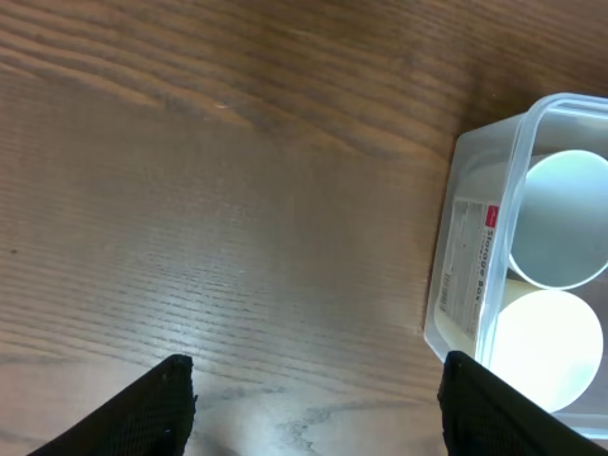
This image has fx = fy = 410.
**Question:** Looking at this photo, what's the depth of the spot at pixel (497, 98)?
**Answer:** Approx. 30.0 cm

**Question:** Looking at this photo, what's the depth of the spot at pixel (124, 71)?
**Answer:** Approx. 26.6 cm

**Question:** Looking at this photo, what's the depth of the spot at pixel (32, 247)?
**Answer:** Approx. 27.3 cm

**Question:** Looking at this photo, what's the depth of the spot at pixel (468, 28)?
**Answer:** Approx. 29.1 cm

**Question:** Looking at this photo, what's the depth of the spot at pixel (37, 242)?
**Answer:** Approx. 27.3 cm

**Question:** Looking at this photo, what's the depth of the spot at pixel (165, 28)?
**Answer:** Approx. 26.6 cm

